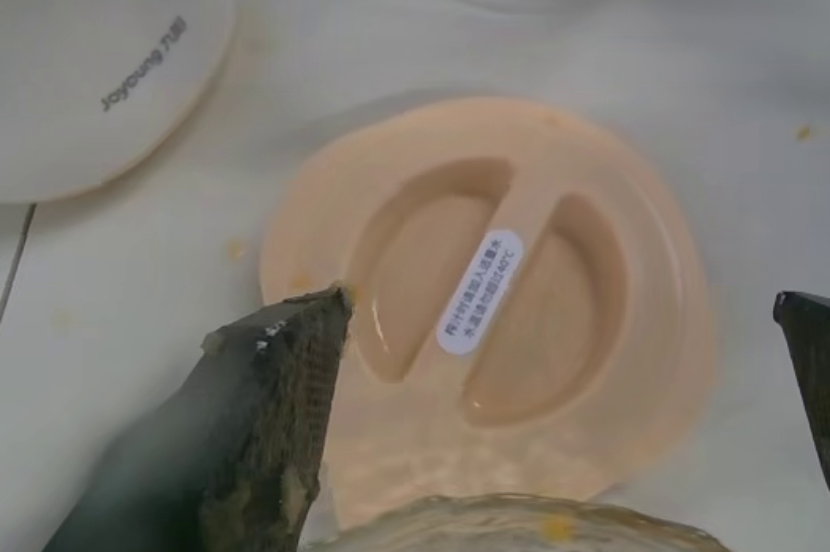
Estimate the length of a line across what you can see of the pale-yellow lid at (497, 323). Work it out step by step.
Real span ≈ 12.8 cm
Endpoints: (425, 108), (555, 495)
Span in the image = √((555 − 425)² + (495 − 108)²) = 408 px
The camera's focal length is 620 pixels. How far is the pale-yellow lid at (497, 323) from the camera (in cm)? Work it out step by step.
Depth = focal length × real span ÷ span in the image = 620 × 12.8 ÷ 408 = 19.5 cm
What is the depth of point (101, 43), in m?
0.167
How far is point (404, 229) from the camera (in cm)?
19.5
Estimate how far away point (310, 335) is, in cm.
8.4
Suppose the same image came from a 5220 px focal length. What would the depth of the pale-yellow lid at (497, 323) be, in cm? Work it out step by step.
Depth = focal length × real span ÷ span in the image = 5220 × 12.8 ÷ 408 = 163.8 cm
